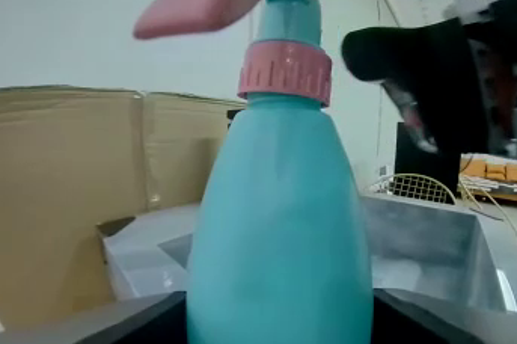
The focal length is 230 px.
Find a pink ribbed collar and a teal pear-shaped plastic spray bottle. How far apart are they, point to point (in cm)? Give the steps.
Pink ribbed collar: pixel (284, 71), depth ≈ 7.3 cm
Teal pear-shaped plastic spray bottle: pixel (278, 249), depth ≈ 6.8 cm
Difference across the image ≈ 5.8 cm
Depth difference = 7.3 − 6.8 = 0.5 cm
Total distance = √(difference across the image² + depth difference²) = √(5.8² + 0.5²) = 5.8 cm
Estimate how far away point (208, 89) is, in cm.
46.5
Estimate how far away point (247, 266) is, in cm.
6.9
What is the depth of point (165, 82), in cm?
38.6
